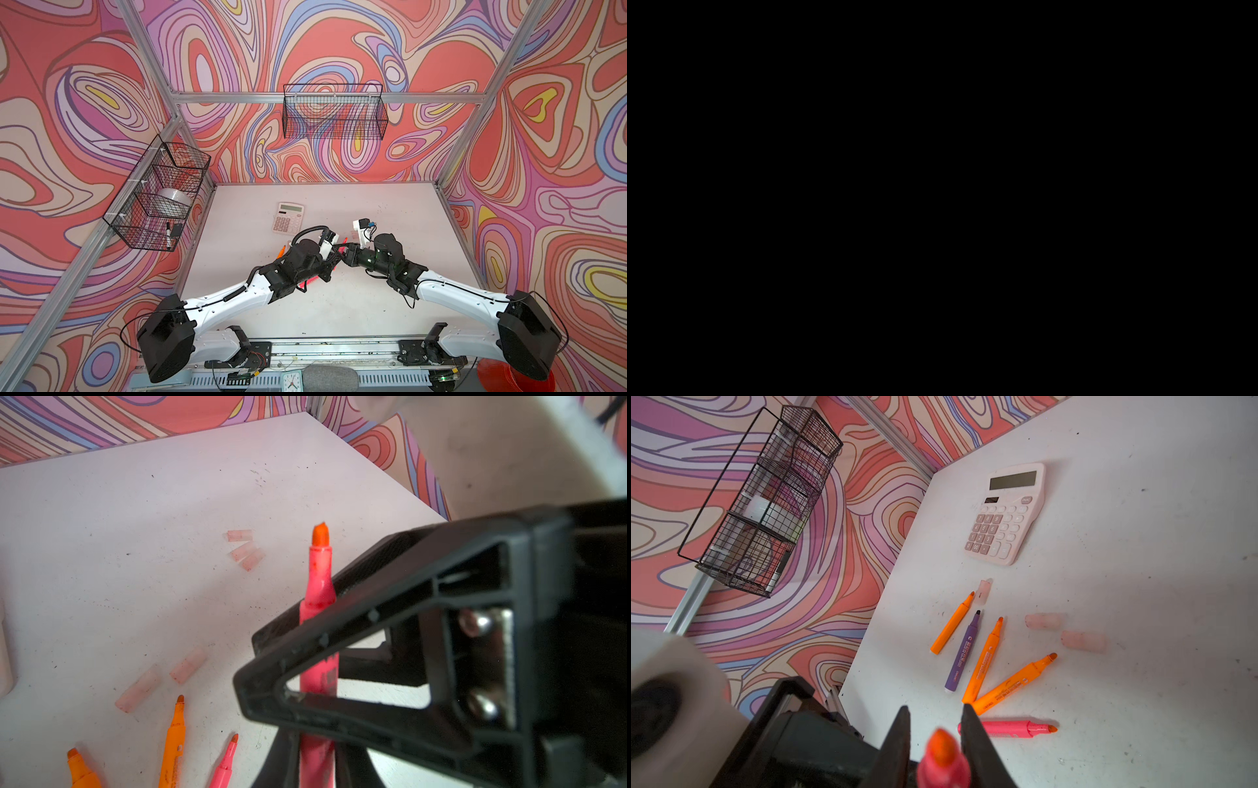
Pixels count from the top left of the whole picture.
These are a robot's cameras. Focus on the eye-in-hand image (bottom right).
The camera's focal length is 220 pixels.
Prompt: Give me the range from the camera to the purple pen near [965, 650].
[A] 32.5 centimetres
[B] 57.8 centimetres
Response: A

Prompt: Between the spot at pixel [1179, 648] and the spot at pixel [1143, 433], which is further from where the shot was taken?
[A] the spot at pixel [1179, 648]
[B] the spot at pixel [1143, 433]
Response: B

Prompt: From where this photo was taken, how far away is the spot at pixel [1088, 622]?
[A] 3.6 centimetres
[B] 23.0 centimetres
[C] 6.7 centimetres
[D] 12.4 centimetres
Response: B

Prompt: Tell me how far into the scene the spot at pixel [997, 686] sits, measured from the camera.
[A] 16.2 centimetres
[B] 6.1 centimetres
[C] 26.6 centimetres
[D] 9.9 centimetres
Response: C

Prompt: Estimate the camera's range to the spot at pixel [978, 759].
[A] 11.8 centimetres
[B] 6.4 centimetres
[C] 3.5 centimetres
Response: B

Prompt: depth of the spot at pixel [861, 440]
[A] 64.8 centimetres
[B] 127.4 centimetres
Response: A

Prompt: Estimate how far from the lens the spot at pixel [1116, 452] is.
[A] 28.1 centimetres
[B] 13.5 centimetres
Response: A

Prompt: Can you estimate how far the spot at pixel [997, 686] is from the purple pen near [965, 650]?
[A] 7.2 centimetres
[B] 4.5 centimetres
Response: A

